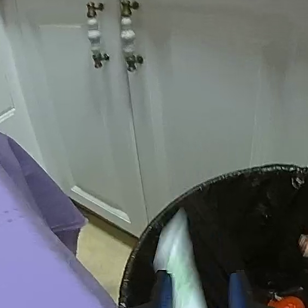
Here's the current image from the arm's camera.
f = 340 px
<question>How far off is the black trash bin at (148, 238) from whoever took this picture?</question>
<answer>about 11.0 inches</answer>
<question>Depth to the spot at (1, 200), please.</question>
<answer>about 8.8 inches</answer>
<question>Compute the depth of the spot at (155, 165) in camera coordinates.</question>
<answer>about 26.1 inches</answer>
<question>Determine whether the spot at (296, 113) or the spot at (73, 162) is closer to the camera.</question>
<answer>the spot at (296, 113)</answer>
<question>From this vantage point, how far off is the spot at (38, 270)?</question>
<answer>about 6.7 inches</answer>
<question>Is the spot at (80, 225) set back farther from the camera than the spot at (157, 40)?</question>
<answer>yes</answer>
